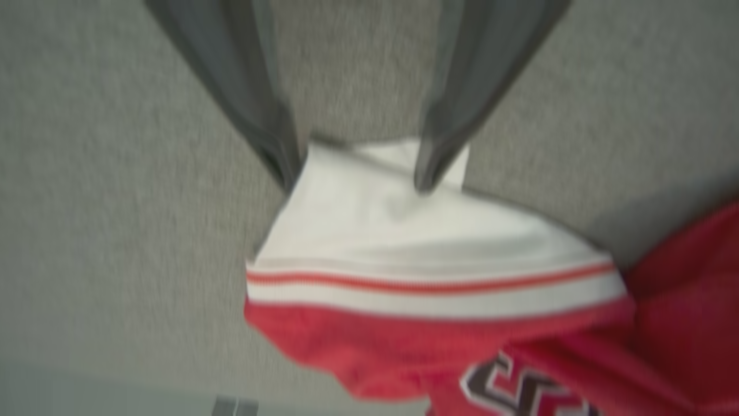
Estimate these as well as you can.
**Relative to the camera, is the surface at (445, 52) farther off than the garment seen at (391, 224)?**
No.

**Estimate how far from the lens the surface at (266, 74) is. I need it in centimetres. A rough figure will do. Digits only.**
8

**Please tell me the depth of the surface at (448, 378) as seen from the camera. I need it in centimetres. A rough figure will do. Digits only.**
11

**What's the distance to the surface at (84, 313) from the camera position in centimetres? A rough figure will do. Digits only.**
15

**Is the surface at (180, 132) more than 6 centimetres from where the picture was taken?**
Yes.

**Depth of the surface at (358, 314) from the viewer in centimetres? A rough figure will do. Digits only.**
11

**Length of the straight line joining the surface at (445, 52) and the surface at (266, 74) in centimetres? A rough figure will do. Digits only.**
5

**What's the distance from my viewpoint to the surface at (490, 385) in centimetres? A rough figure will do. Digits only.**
11

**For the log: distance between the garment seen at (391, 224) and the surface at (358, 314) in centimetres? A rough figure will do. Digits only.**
4

